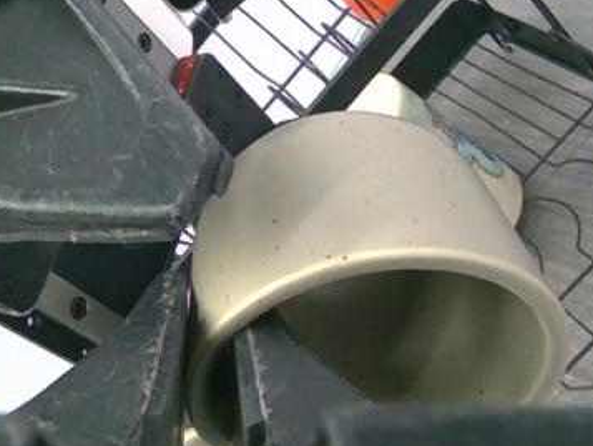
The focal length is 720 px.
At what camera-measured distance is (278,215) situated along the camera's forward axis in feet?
0.395

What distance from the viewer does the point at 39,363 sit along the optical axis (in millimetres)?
797

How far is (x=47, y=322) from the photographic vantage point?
181mm

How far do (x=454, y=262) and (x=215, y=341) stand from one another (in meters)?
0.038

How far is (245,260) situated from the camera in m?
0.117

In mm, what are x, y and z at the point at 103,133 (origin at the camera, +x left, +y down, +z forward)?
(29, -13, 107)

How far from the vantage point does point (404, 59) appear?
64.0cm

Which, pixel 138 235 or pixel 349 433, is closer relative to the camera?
pixel 349 433

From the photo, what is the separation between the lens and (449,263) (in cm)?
10.8

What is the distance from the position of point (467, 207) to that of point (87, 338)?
111 mm

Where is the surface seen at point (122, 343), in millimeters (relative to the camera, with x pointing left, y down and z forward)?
(26, 18, 103)

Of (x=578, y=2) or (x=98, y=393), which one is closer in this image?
(x=98, y=393)

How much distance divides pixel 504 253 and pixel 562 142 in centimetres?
46.8

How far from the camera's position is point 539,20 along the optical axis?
647 mm

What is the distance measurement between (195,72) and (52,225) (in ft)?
0.377

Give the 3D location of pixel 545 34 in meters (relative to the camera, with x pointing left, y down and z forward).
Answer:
(-0.184, -0.141, 0.553)

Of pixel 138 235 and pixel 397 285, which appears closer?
pixel 138 235

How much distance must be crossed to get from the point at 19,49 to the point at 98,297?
0.271 ft

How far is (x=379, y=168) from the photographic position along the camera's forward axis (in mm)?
125

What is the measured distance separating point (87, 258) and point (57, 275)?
11 mm

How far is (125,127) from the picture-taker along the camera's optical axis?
105mm

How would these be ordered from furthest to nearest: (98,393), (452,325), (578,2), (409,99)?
(578,2) → (409,99) → (452,325) → (98,393)

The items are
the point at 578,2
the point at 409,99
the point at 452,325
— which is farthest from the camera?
the point at 578,2
